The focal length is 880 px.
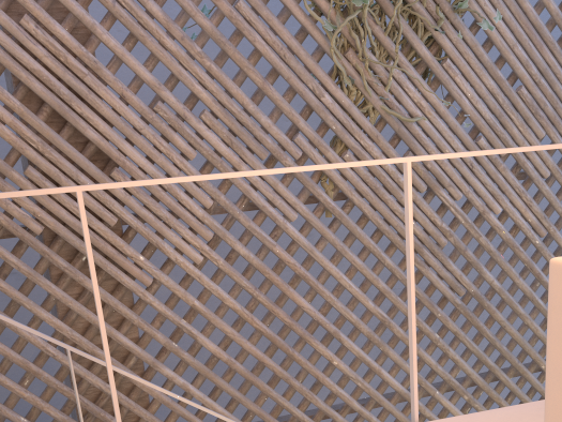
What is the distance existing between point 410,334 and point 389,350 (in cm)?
164

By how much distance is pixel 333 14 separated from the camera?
10.3ft

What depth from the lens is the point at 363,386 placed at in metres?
3.25

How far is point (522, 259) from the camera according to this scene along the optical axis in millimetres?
3510

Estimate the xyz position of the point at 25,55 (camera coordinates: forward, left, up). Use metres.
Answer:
(2.76, 0.70, 0.39)

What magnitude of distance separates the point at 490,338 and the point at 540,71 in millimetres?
973

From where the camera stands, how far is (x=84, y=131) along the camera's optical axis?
9.27 feet

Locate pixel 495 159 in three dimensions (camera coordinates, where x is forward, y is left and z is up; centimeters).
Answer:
(342, -79, 18)

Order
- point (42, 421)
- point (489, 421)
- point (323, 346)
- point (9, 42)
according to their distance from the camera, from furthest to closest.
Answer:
point (42, 421)
point (323, 346)
point (9, 42)
point (489, 421)

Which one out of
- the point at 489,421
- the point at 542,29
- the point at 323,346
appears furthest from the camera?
the point at 542,29

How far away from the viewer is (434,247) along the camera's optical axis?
3.34m

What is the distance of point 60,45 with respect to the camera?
9.18ft

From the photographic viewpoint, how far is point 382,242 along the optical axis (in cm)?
479

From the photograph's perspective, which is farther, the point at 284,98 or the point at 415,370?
the point at 284,98

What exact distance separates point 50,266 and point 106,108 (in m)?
0.50

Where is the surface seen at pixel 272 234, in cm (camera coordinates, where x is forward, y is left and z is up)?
(315, 3, -9)

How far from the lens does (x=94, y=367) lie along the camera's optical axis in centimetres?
291

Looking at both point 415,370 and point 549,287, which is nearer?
point 549,287

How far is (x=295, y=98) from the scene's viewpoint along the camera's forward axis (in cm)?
461

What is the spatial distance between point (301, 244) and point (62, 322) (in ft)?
2.75

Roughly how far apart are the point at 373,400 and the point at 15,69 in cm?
162

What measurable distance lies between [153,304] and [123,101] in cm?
60

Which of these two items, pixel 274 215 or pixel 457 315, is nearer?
pixel 274 215
